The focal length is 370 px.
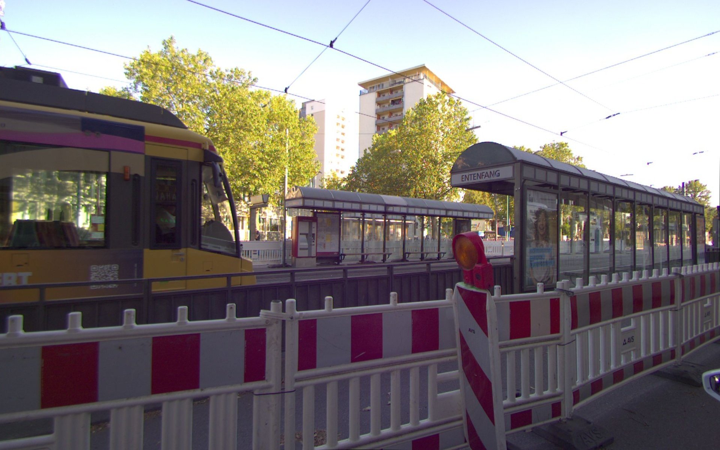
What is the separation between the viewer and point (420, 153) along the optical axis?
42368mm

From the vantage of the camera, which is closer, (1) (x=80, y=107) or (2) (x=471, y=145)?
(1) (x=80, y=107)

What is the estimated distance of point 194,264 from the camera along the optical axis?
5.69 meters

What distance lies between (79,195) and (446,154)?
42.3 meters

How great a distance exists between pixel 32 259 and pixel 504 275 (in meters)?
6.83

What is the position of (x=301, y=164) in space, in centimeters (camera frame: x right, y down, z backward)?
(-655, -655, -3943)

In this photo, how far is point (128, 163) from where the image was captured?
5.09 metres

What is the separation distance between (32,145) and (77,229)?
1.08 meters

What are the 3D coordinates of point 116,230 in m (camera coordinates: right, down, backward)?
(-3.43, 0.04, -5.13)

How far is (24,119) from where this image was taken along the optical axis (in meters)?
4.44

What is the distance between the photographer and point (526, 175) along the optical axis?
689 centimetres

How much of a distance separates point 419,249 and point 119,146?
15253 mm

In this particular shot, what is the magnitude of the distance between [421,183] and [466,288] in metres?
40.7

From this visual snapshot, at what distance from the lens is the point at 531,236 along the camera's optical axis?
697cm

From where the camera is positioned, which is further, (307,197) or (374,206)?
(374,206)

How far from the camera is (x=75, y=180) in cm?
475

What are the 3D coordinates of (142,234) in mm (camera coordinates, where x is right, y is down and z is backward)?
(-3106, 98, -5205)

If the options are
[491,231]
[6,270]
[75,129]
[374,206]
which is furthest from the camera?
[491,231]

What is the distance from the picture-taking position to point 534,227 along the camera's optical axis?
22.8 ft

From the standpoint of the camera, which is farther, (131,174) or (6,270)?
(131,174)

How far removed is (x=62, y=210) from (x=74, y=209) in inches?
4.4

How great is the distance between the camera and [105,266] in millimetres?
4909

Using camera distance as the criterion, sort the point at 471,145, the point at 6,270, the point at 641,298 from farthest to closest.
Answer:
the point at 471,145 > the point at 6,270 > the point at 641,298
